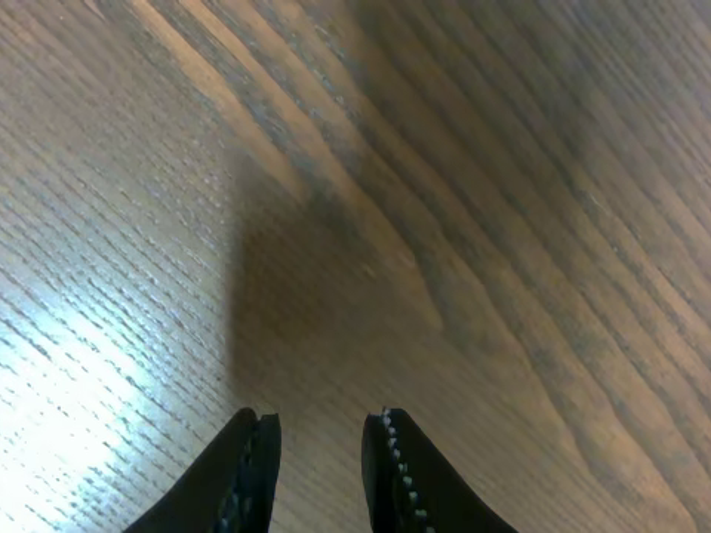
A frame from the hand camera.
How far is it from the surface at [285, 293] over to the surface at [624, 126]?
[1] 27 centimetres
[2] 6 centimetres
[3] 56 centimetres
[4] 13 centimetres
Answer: 4
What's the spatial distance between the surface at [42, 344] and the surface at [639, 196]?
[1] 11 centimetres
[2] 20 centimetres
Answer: 2
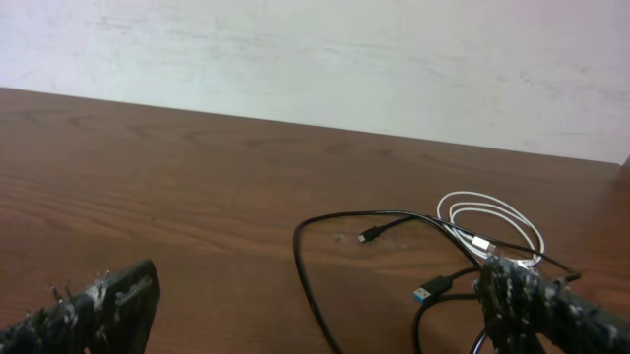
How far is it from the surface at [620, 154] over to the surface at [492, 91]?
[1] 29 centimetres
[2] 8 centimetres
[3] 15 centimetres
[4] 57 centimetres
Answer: 1
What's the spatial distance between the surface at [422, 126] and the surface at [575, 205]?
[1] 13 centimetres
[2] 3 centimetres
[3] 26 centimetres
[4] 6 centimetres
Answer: 3
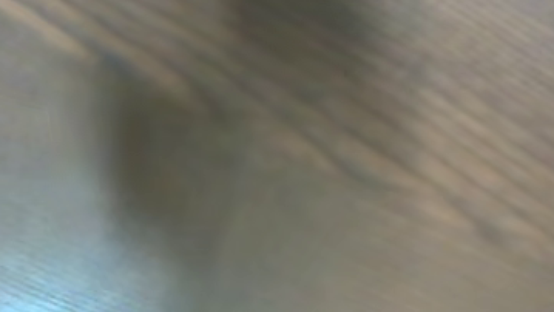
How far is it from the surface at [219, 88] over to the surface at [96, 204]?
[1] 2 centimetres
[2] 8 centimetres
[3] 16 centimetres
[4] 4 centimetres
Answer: 2
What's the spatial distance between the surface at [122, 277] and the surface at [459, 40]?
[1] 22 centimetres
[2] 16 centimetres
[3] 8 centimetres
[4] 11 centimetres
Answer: 1
